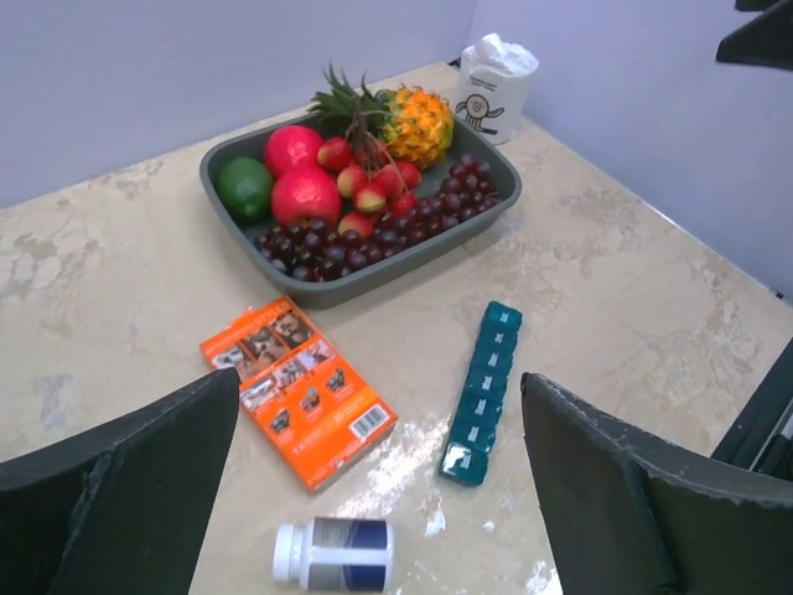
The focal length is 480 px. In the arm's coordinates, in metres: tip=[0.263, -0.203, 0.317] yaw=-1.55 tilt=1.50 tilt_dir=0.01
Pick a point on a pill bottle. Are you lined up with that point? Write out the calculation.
Pill bottle: pixel (331, 554)
Going straight down, the gripper lands at: (349, 548)
Error right in the image ≈ -0.013 m
Error up in the image ≈ -0.005 m
Image right, in the arm's axes = (cos(yaw), sin(yaw)) = (cos(-1.55), sin(-1.55)) = (0.021, -1.000)
Image up, in the arm's axes = (-sin(yaw), cos(yaw)) = (1.000, 0.021)
Move = error right * image right + error up * image up = -0.013 * (0.021, -1.000) + (-0.005) * (1.000, 0.021) = (-0.005, 0.013) m
Goal = tip + move = (0.263, -0.203) + (-0.005, 0.013) = (0.258, -0.190) m
Length of the move = sqrt((-0.005)^2 + 0.013^2) = 0.014 m
Lined up (within 0.02 m)? 0.014 < 0.02, so yes
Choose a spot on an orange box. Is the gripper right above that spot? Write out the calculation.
Orange box: pixel (301, 391)
Going straight down, the gripper lands at: (349, 548)
Error right in the image ≈ -0.051 m
Error up in the image ≈ 0.134 m
Image right, in the arm's axes = (cos(yaw), sin(yaw)) = (cos(-1.55), sin(-1.55)) = (0.021, -1.000)
Image up, in the arm's axes = (-sin(yaw), cos(yaw)) = (1.000, 0.021)
Move = error right * image right + error up * image up = -0.051 * (0.021, -1.000) + 0.134 * (1.000, 0.021) = (0.133, 0.054) m
Goal = tip + move = (0.263, -0.203) + (0.133, 0.054) = (0.396, -0.149) m
Length of the move = sqrt(0.133^2 + 0.054^2) = 0.144 m
Lined up (within 0.02 m)? 0.144 >= 0.02, so no
